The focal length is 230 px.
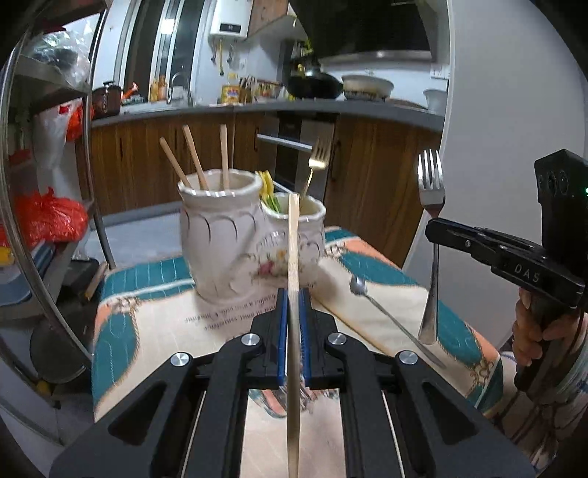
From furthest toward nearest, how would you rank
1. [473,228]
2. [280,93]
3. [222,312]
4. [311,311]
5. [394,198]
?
1. [280,93]
2. [394,198]
3. [222,312]
4. [473,228]
5. [311,311]

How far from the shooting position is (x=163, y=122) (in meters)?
1.17

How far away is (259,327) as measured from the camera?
0.298 feet

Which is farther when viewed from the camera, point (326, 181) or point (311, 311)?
point (326, 181)

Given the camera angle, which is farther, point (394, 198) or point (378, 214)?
point (378, 214)

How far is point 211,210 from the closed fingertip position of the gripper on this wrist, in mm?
107

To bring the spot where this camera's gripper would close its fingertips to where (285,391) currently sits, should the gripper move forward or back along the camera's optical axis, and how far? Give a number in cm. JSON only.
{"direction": "forward", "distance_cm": 3.1}

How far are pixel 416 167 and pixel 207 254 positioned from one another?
52.8 cm

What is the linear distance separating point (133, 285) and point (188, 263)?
10.5 centimetres

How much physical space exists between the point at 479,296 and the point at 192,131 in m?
1.69

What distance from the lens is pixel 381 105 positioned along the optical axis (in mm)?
492

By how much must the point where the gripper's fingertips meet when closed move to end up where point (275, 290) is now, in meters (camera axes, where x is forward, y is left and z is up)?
(0.144, 0.019, -0.025)

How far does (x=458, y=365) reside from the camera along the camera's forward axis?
17.5 cm

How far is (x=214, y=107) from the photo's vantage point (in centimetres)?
129.7

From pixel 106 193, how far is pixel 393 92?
1.93 m

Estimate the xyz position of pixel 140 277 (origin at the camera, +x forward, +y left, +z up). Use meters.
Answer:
(0.248, 0.199, -0.047)

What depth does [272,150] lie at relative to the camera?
3.542ft

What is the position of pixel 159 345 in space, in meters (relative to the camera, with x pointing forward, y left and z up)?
(0.177, 0.129, -0.102)

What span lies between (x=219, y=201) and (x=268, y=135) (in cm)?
104.0

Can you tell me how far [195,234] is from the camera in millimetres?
191

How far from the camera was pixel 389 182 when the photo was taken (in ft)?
1.88

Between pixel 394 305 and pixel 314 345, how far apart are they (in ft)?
0.76

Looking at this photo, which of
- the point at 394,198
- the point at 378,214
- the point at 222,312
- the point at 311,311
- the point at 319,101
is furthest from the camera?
the point at 319,101

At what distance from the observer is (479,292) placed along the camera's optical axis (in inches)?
12.31

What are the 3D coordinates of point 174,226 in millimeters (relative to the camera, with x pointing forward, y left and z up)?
(1393, 794, 103)

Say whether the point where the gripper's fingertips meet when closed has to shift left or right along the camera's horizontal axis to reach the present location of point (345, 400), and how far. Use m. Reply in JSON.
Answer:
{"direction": "right", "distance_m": 0.017}
